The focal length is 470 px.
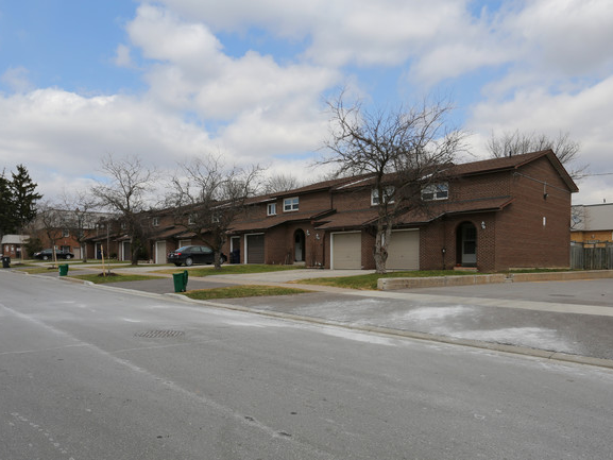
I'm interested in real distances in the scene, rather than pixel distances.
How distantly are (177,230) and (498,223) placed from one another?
32.9 metres

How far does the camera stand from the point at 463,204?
1026 inches

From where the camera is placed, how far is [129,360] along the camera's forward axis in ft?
22.2

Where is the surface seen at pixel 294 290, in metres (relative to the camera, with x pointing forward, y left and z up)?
(17.45, 0.44, -2.27)

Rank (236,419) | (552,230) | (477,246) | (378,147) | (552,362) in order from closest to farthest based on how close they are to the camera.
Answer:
(236,419) < (552,362) < (378,147) < (477,246) < (552,230)

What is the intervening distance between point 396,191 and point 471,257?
364 inches

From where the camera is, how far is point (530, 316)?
10930 millimetres

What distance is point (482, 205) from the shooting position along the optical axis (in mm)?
24711

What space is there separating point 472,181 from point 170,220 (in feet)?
114

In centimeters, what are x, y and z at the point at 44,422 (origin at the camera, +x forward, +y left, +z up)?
(439, 245, -179)

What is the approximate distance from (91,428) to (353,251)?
26.4 meters

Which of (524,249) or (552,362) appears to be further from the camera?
(524,249)

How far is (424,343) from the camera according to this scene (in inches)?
341

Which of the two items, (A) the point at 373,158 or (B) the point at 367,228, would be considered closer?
(A) the point at 373,158

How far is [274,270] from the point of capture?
29.5 metres

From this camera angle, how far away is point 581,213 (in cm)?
5929

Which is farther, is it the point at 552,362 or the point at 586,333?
the point at 586,333

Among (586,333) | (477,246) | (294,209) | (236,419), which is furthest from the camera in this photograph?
(294,209)

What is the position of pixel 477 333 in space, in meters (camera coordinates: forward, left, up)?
(9.29, -3.44, -2.07)

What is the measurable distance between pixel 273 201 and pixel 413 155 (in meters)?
19.9

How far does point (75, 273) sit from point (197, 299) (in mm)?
20606

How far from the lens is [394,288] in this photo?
57.5ft

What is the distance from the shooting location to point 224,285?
66.8 ft
